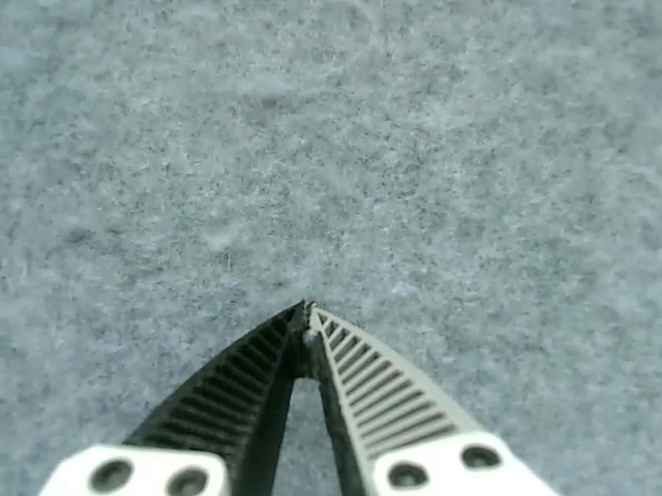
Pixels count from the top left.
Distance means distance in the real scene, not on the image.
The vector from the spot at <173, 329> to the spot at <198, 21> has a length of 10.0 cm.
The vector from the spot at <193, 182> to the spot at <27, 262> has a length of 6.1 cm.
The vector from the spot at <84, 281> to the spot at <59, 395> has a length of 3.6 cm.
